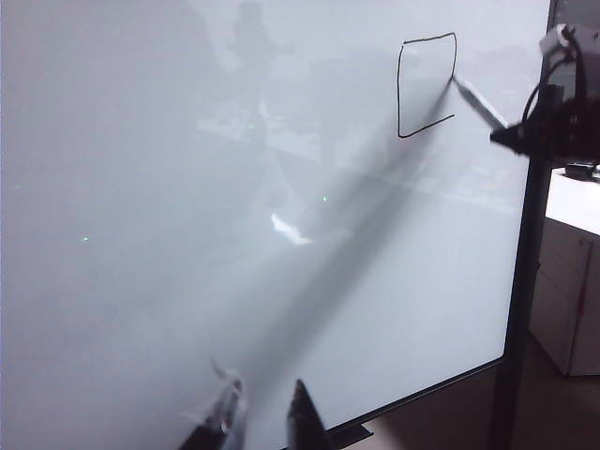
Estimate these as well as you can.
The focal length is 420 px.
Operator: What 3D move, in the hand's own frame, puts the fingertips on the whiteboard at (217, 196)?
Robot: You'd move 9.0 centimetres left, 11.2 centimetres down and 34.4 centimetres forward.
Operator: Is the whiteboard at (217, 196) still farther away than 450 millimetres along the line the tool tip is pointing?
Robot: nope
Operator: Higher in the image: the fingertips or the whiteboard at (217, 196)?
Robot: The whiteboard at (217, 196) is higher in the image.
